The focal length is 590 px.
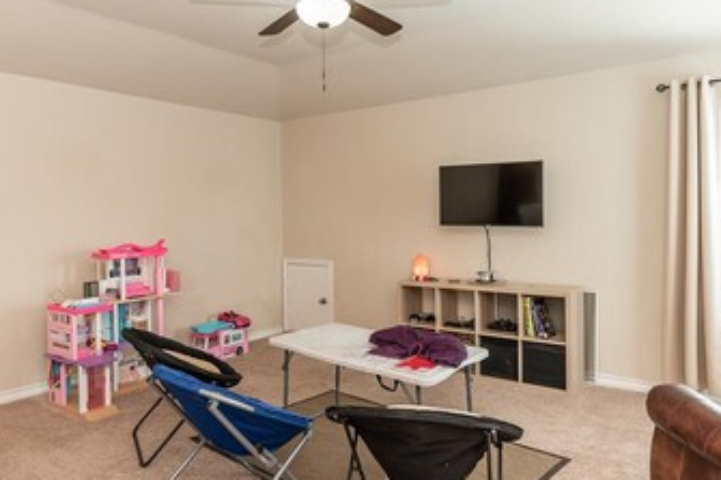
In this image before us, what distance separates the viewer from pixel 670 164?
158 inches

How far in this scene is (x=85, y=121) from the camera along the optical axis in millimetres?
4803

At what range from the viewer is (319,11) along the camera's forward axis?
264cm

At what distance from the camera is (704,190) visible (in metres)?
3.89

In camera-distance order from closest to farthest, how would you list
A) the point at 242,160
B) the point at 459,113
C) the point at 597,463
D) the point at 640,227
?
the point at 597,463 < the point at 640,227 < the point at 459,113 < the point at 242,160

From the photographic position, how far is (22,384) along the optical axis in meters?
4.49

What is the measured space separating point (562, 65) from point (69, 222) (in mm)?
4061

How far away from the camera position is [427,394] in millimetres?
4263

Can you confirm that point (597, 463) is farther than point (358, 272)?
No

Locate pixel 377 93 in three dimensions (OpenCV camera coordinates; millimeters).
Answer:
(168, -1361, 5405)

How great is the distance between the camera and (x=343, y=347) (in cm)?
364

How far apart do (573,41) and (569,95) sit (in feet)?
2.08

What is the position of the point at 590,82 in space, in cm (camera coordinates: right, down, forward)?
(179, -122, 449)

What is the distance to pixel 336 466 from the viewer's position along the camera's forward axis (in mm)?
3177

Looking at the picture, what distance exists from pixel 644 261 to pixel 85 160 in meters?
4.47

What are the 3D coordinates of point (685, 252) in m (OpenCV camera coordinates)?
(2.26, 0.09, 4.02)

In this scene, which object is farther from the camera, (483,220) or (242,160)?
(242,160)

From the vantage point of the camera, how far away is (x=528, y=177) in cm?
466

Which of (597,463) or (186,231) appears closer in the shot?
(597,463)

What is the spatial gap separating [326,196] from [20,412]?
10.9 feet

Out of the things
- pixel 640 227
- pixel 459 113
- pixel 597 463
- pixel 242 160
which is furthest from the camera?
pixel 242 160

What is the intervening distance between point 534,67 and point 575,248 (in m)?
1.46

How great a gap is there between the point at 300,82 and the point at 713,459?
438 cm
